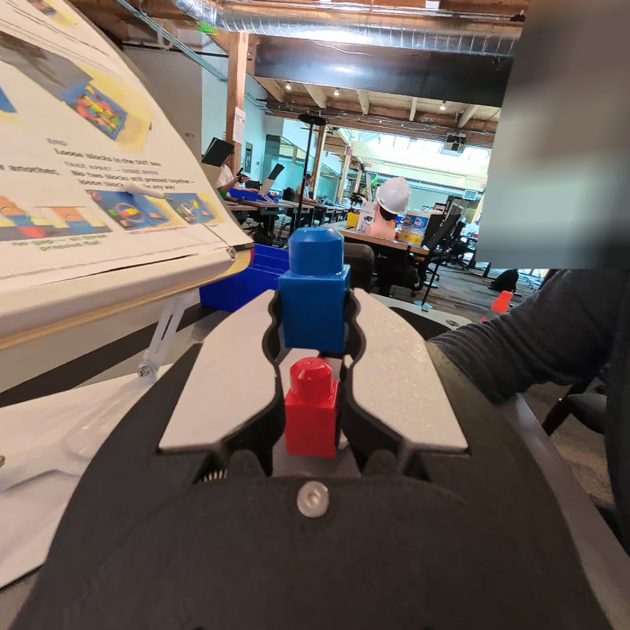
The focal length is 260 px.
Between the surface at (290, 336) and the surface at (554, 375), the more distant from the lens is the surface at (554, 375).
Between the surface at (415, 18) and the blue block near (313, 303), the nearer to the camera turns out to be the blue block near (313, 303).
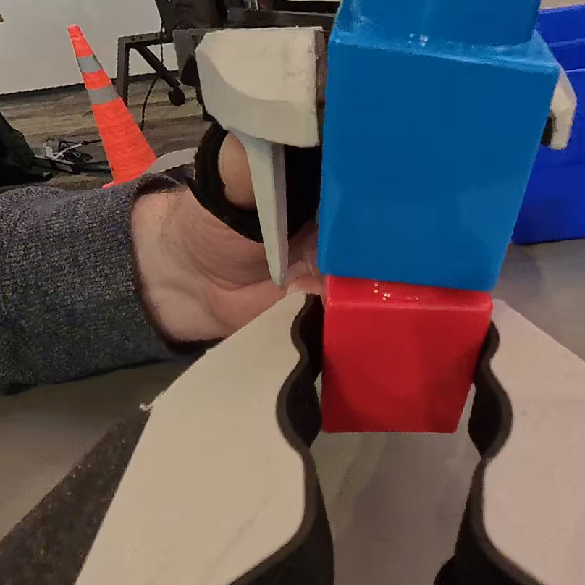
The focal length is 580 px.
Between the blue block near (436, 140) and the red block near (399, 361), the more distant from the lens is the red block.
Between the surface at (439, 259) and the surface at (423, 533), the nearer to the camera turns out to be the surface at (439, 259).
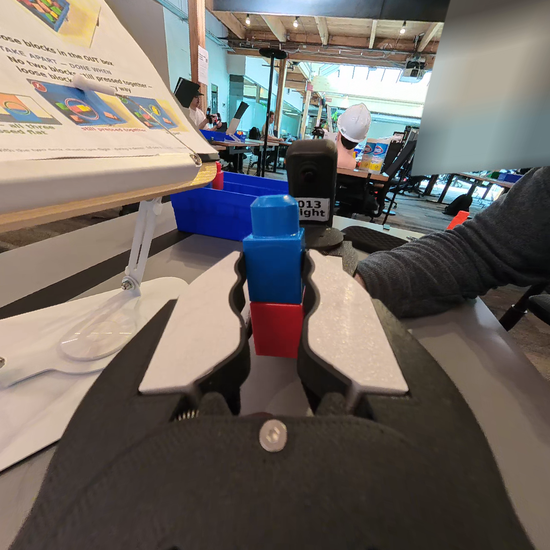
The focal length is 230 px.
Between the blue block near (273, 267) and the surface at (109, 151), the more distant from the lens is the surface at (109, 151).
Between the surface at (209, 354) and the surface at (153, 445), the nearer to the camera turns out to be the surface at (153, 445).
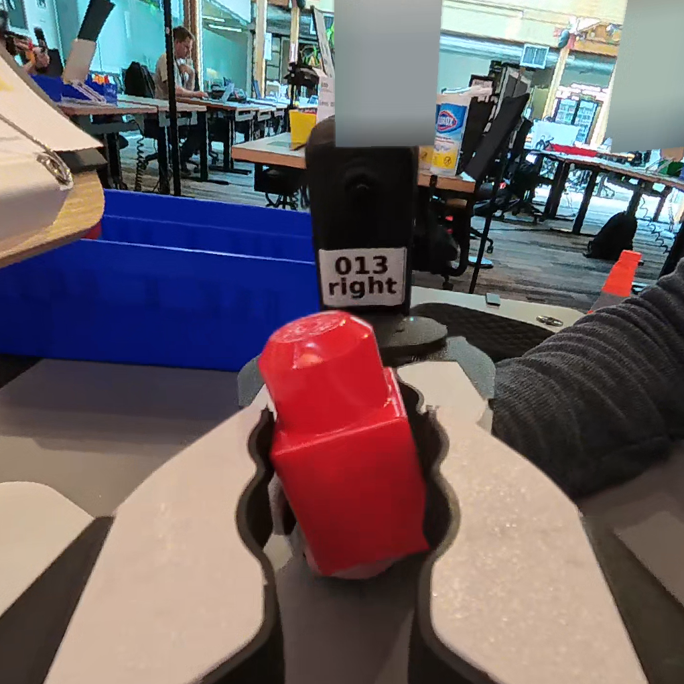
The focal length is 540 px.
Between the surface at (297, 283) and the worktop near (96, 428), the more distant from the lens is the surface at (297, 283).
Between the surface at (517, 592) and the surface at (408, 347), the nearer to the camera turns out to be the surface at (517, 592).
